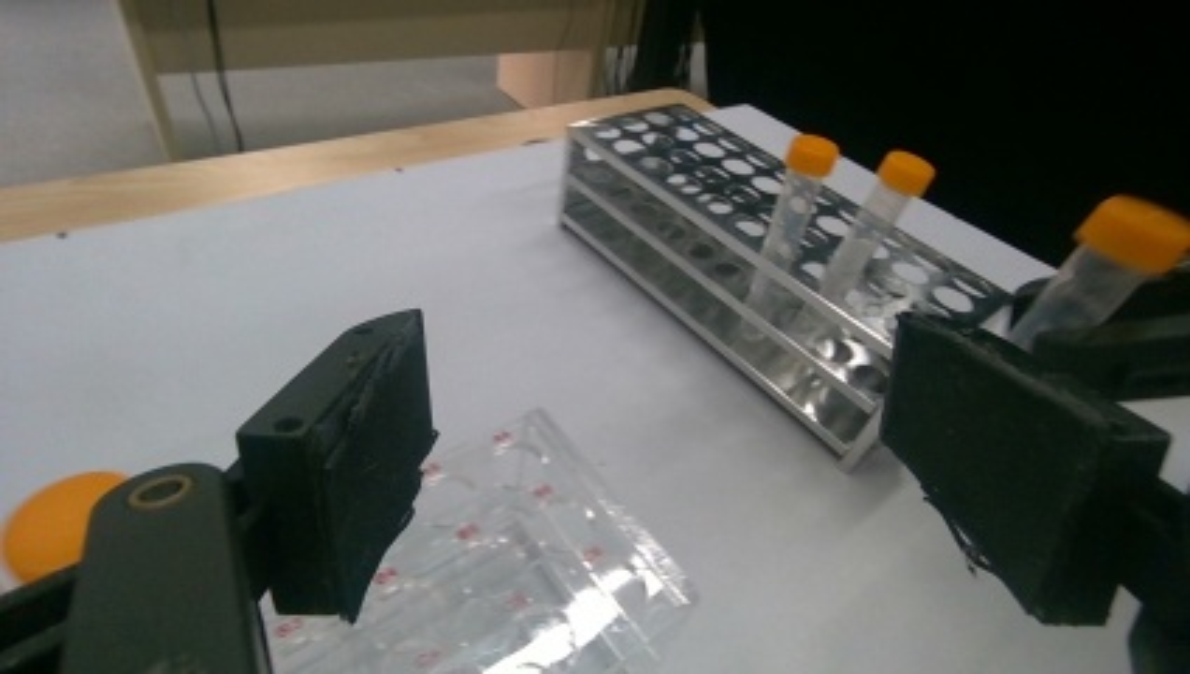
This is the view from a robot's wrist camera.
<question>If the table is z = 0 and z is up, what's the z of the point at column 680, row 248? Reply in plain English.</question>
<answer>Measured up from the table, the point at column 680, row 248 is at 4.5 cm.</answer>
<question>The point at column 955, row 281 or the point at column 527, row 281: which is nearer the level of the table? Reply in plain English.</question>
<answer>Of the point at column 955, row 281 and the point at column 527, row 281, the point at column 527, row 281 is lower.</answer>
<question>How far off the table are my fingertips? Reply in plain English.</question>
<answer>The fingertips are 15.4 cm off the table.</answer>
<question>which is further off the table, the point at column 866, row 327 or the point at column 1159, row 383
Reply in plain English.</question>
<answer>Of the point at column 866, row 327 and the point at column 1159, row 383, the point at column 1159, row 383 is higher.</answer>
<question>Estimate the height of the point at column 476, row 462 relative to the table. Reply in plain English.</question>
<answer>The point at column 476, row 462 is 7.1 cm above the table.</answer>
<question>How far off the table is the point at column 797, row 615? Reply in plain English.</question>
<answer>Measured up from the table, the point at column 797, row 615 is at 0.0 cm.</answer>
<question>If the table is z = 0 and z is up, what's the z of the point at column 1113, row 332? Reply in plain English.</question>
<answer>Relative to the table, the height of the point at column 1113, row 332 is 14.2 cm.</answer>
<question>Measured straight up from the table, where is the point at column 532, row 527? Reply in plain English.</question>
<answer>The point at column 532, row 527 is 7.0 cm above the table.</answer>
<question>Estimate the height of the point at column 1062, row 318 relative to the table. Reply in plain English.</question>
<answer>The point at column 1062, row 318 is 13.9 cm above the table.</answer>
